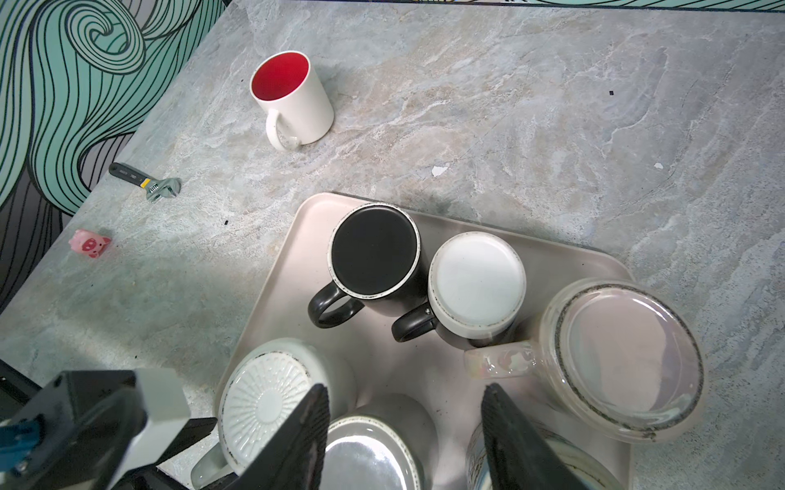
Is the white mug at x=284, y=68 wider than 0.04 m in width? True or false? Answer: True
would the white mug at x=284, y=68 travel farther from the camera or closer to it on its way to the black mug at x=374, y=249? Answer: closer
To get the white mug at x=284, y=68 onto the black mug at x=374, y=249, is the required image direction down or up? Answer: down
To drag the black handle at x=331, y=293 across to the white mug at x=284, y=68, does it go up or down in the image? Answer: up
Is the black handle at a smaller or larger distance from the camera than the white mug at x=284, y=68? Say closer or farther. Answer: closer
